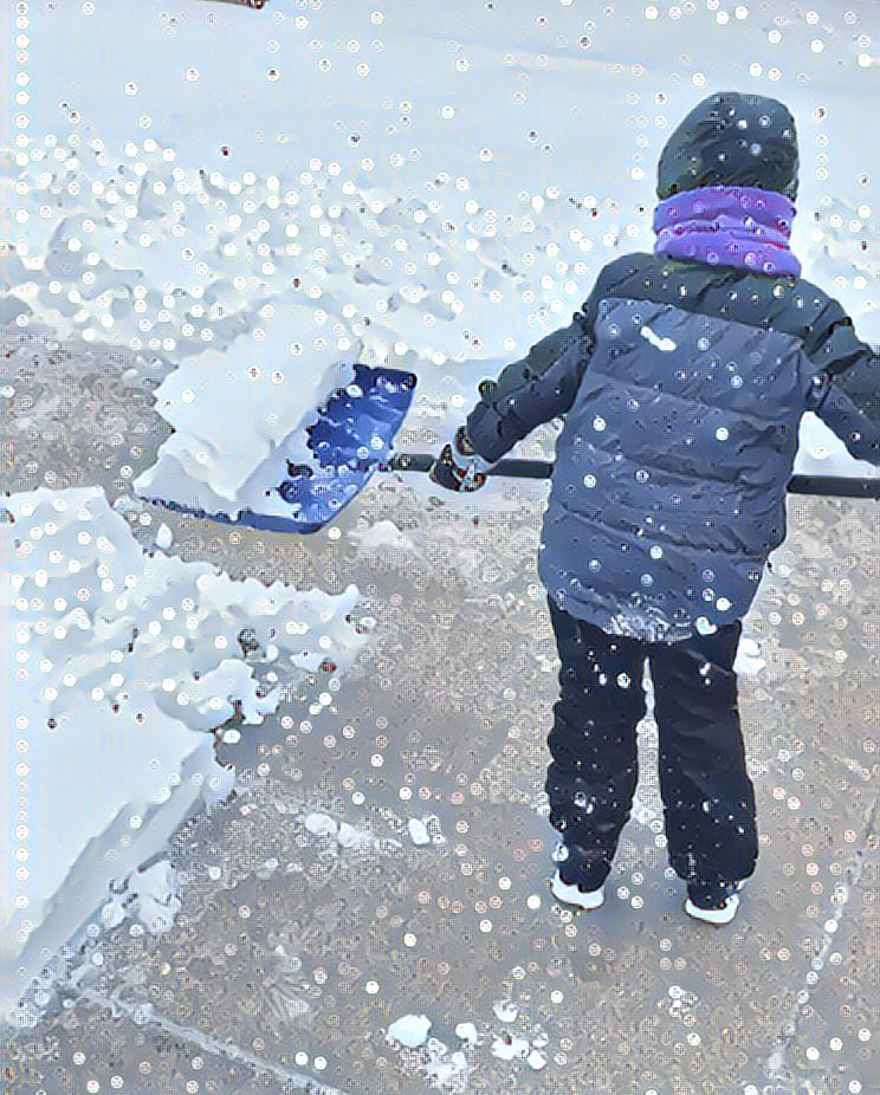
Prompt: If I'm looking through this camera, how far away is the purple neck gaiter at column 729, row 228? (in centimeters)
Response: 222.4 cm

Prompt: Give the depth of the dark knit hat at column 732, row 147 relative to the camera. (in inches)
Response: 87.3 in

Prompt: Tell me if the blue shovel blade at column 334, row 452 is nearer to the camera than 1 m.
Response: No

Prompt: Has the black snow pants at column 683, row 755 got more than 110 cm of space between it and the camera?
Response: Yes

